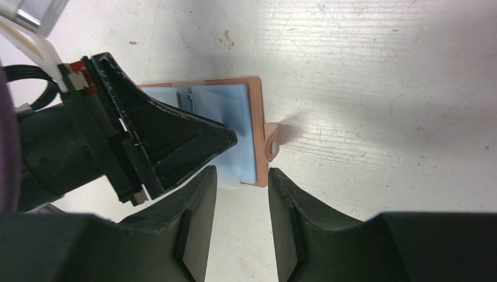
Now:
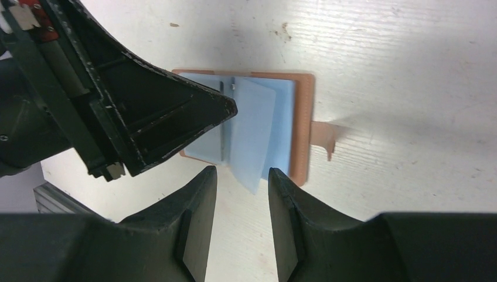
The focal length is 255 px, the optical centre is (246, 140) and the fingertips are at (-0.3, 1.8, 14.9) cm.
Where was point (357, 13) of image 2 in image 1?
[287, 13]
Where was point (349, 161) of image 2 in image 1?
[304, 159]
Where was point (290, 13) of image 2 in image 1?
[229, 20]
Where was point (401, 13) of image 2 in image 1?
[327, 8]
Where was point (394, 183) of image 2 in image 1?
[348, 177]
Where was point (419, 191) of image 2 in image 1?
[372, 183]
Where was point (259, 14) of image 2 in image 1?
[203, 24]
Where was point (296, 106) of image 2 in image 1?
[250, 110]
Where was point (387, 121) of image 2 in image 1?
[331, 116]
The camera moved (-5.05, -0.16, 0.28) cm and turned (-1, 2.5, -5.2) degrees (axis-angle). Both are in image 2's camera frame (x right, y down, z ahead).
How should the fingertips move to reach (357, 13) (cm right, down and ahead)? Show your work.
Same point in image 1: (287, 13)
Lens distortion: small
With the camera's turn undone = (287, 13) rotated by (1, -2.5, 5.2) degrees = (288, 12)
Shift in x = 288 − 357 = -69 px
Pixels from centre = 288 − 246 = 42 px
Depth = (focal length × move right − pixels from centre × move ahead) / shift = (255 × (-5.05) − 42 × 0.28) / (-69) = (-1287.75 − 11.76) / (-69) = -1299.51 / (-69) = 18.8 cm
Right of the camera = (x − centre x) × depth / focal length = (357 − 246) × 18.8 / 255 = 8.2 cm
Down from the camera = (y − centre y) × depth / focal length = (13 − 140) × 18.8 / 255 = -9.4 cm
From the fingertips = (right, down, depth) − fingertips = (8.2, -9.4, 18.8) − (-0.3, 1.8, 14.9) = (8.5, -11.2, 3.9) cm
If I closed now, would that point be between the fingertips? no
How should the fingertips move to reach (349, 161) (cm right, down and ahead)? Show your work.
Same point in image 1: (304, 159)
Lens distortion: small
With the camera's turn undone = (304, 159) rotated by (1, -2.5, 5.2) degrees = (291, 159)
Shift in x = 291 − 349 = -58 px
Pixels from centre = 291 − 246 = 45 px
Depth = (focal length × move right − pixels from centre × move ahead) / shift = (255 × (-5.05) − 45 × 0.28) / (-58) = (-1287.75 − 12.6) / (-58) = -1300.35 / (-58) = 22.4 cm
Right of the camera = (x − centre x) × depth / focal length = (349 − 246) × 22.4 / 255 = 9.0 cm
Down from the camera = (y − centre y) × depth / focal length = (161 − 140) × 22.4 / 255 = 1.8 cm
From the fingertips = (right, down, depth) − fingertips = (9.0, 1.8, 22.4) − (-0.3, 1.8, 14.9) = (9.3, 0.0, 7.5) cm
If I closed now, would that point be between the fingertips? no
